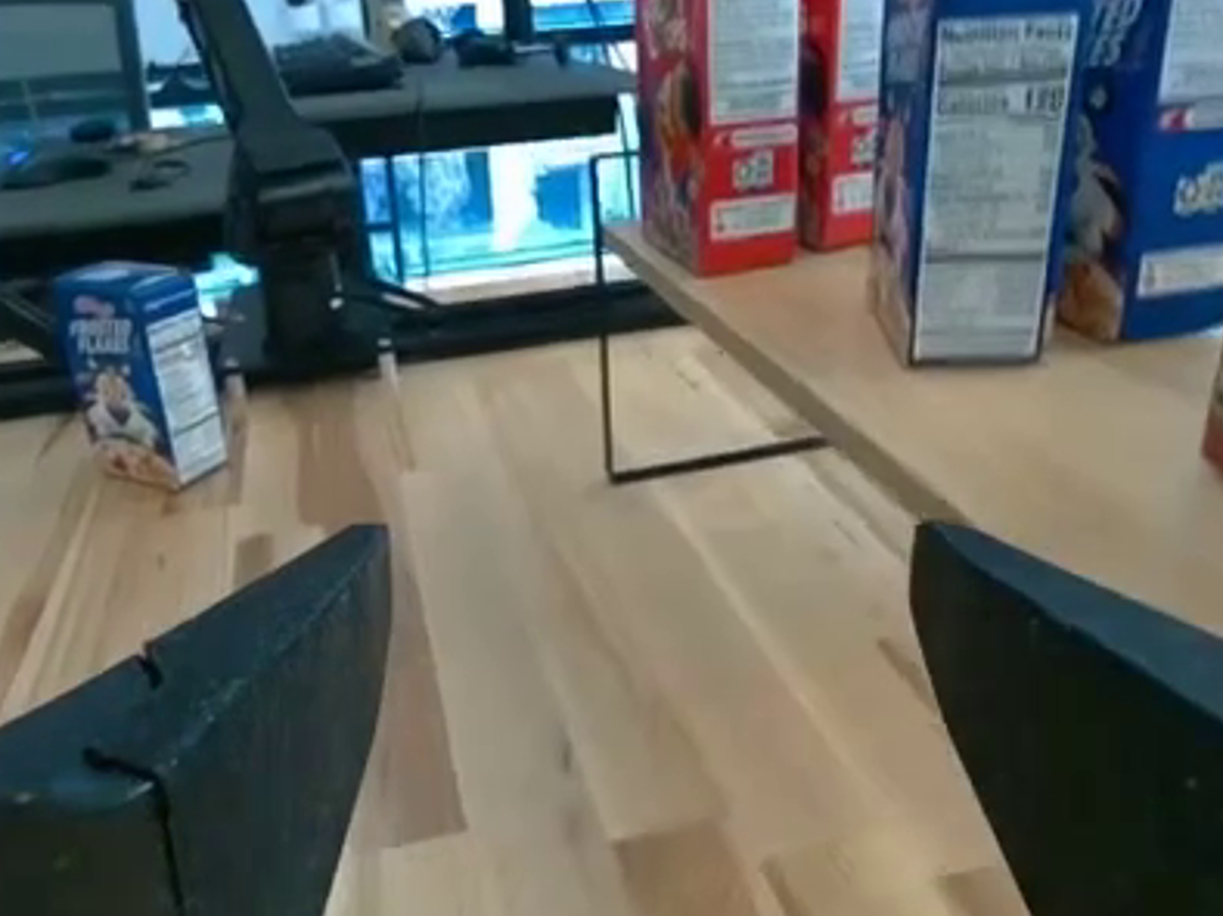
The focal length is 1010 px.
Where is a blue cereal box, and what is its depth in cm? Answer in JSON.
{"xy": [131, 324], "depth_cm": 54.8}
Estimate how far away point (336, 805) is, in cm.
8.9
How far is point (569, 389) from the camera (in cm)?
69.0
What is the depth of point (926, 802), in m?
0.340
